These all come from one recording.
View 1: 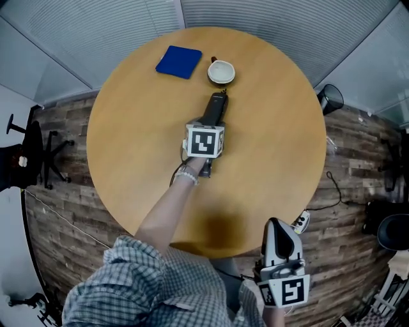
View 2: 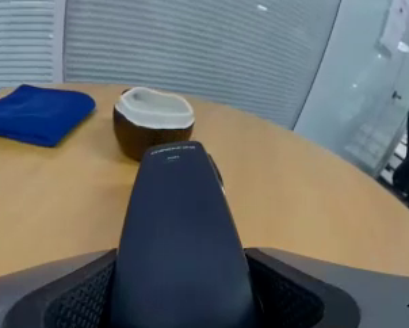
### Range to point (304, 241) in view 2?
That's 19.1 cm.

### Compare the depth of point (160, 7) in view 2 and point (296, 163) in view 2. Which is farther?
It would be point (160, 7) in view 2.

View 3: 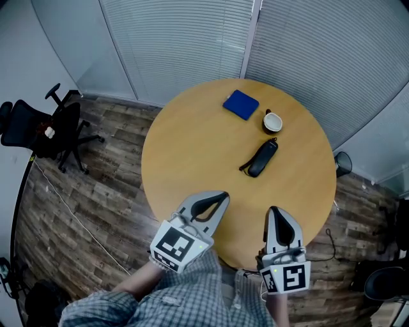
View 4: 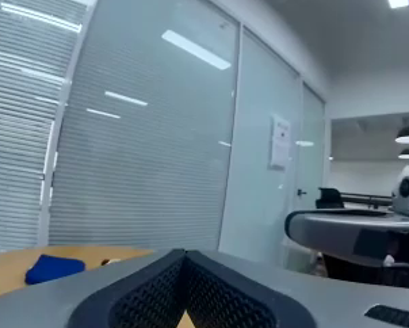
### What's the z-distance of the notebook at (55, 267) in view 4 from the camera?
That's 45.9 cm.

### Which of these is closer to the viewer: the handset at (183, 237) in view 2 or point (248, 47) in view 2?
The handset at (183, 237) in view 2 is closest.

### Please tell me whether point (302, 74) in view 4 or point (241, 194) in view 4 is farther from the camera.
Point (302, 74) in view 4 lies farther out.

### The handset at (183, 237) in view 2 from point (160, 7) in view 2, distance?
Somewhere around 65.1 cm.

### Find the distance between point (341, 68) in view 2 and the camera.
Close to 94.6 cm.

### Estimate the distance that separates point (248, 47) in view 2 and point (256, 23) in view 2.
Just about 9.4 cm.

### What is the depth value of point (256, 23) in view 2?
Estimated at 64.2 cm.

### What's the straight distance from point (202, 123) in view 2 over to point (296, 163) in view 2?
Around 18.0 cm.

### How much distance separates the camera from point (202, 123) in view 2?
Roughly 37.9 cm from the viewpoint.

